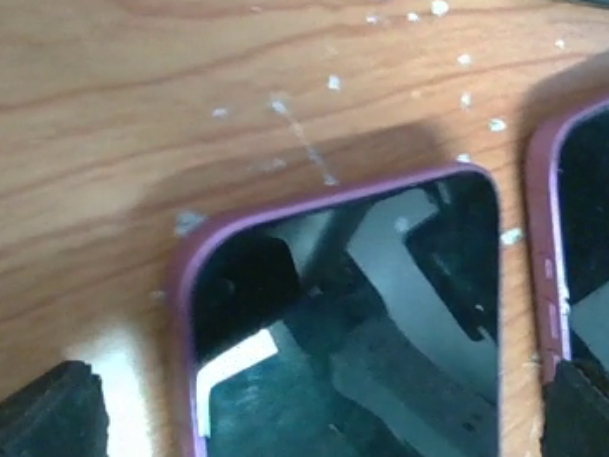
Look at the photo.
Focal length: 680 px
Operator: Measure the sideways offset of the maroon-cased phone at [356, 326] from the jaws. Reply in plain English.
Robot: In the left-right direction, the maroon-cased phone at [356, 326] is displaced from the claw by 0.6 centimetres right.
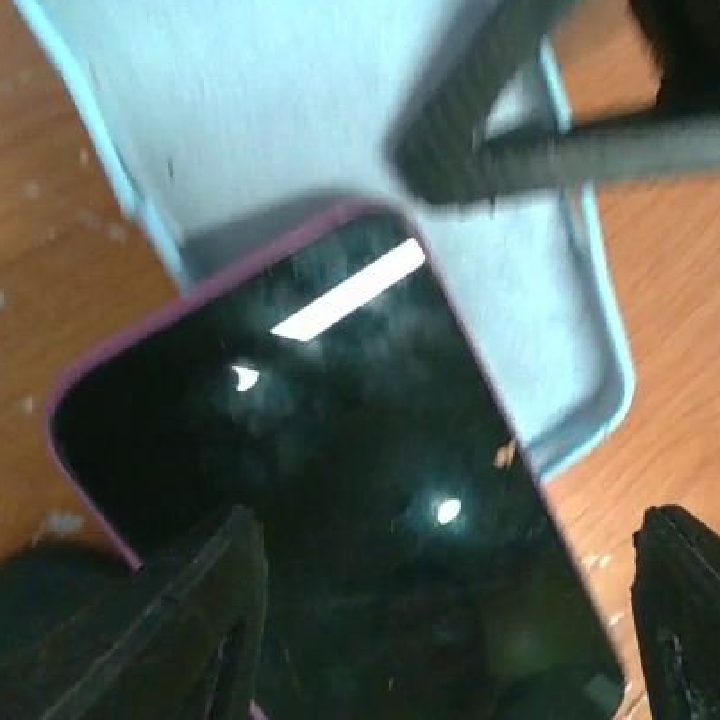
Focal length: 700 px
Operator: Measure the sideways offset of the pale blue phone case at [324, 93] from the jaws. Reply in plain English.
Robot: In the left-right direction, the pale blue phone case at [324, 93] is displaced from the claw by 2.2 centimetres left.
